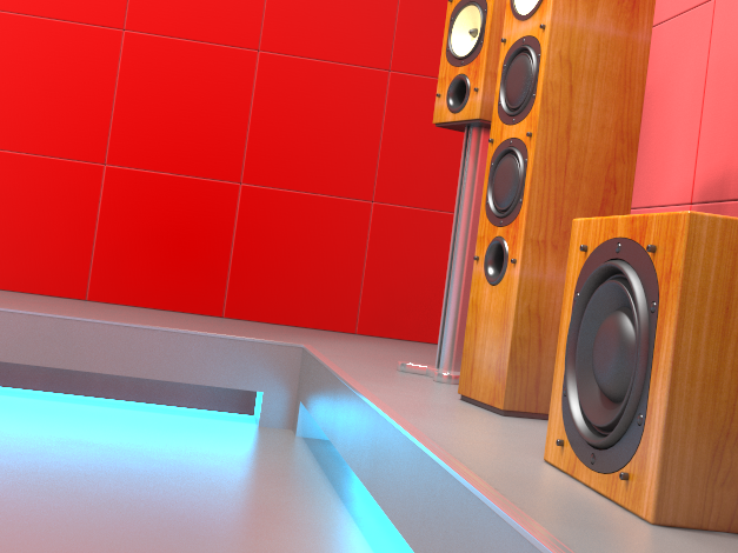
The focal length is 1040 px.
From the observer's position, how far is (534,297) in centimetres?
205

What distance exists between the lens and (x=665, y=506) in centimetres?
122

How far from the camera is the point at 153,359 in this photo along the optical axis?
3.00 metres

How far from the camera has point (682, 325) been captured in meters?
1.22

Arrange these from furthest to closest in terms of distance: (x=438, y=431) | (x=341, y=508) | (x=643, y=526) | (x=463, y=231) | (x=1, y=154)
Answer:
(x=1, y=154) → (x=463, y=231) → (x=341, y=508) → (x=438, y=431) → (x=643, y=526)

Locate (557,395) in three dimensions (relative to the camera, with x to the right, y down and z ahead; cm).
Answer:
(27, 17, 154)

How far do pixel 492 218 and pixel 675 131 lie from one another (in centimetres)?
75

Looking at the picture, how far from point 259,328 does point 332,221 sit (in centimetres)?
58

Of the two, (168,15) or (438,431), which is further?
(168,15)

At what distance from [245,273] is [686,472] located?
2.75m

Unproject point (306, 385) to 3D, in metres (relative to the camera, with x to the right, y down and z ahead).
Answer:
(-0.17, 0.30, 2.90)

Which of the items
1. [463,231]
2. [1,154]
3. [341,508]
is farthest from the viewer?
[1,154]

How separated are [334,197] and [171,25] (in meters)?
0.88

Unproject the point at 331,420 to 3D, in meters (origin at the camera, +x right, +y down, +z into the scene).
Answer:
(-0.09, 0.33, 2.41)

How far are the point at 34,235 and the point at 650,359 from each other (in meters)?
2.89

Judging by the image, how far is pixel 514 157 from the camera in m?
2.11

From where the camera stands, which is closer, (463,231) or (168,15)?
(463,231)

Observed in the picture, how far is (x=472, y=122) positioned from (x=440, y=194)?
1397 mm

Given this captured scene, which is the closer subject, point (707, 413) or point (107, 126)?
point (707, 413)

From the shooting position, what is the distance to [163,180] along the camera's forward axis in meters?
3.78

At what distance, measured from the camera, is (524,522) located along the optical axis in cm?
112

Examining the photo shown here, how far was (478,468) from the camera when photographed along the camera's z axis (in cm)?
142

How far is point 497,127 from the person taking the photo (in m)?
2.20
